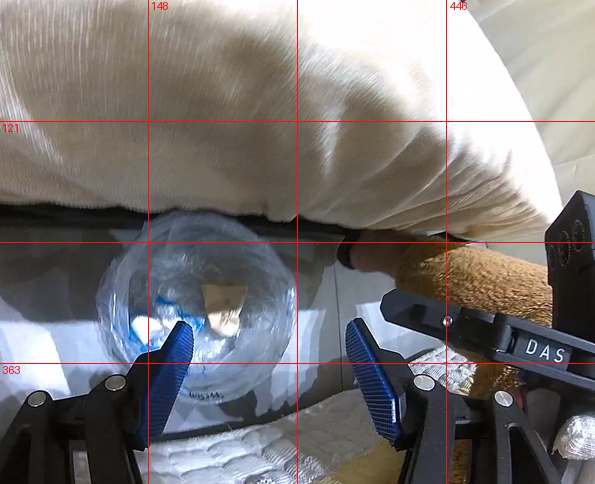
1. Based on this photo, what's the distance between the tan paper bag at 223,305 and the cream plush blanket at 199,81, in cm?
Somewhere around 41.7 centimetres.
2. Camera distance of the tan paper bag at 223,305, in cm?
That's 45.9 centimetres.
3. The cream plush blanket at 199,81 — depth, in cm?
8.3 centimetres or so.
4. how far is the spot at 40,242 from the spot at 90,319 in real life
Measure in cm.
That's roughly 15.2 centimetres.
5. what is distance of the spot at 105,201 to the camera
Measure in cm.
14.3 centimetres.
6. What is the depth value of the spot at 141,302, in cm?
Somewhere near 39.7 centimetres.
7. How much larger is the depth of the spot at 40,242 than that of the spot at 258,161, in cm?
Just about 19.4 centimetres.
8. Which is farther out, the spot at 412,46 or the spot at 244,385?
The spot at 244,385, it's more distant.
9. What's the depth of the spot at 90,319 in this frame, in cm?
36.1 centimetres.
